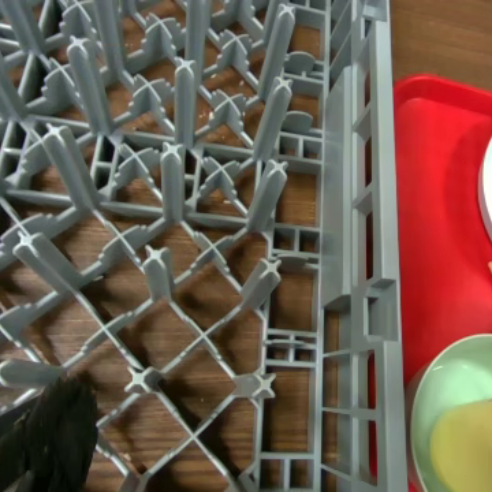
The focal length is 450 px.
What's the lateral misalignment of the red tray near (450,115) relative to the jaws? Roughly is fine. right: 122mm
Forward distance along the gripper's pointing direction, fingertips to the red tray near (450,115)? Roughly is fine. 326mm
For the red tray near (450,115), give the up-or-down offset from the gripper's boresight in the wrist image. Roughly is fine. up: 6mm
